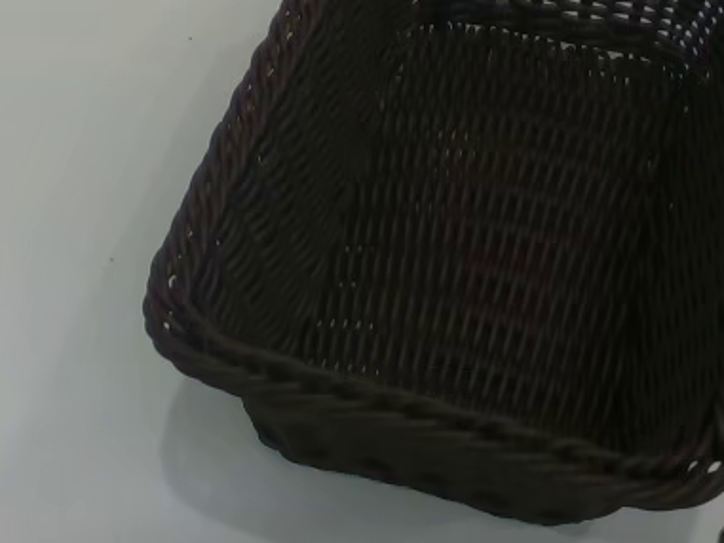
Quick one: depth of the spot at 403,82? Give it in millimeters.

about 573 millimeters

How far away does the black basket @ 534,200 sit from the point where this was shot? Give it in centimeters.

about 52.4 centimeters

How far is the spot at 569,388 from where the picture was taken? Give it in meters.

about 0.469 meters

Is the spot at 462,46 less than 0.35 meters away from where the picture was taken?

no

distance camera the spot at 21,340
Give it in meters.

about 0.502 meters

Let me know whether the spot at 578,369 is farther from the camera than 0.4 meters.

yes

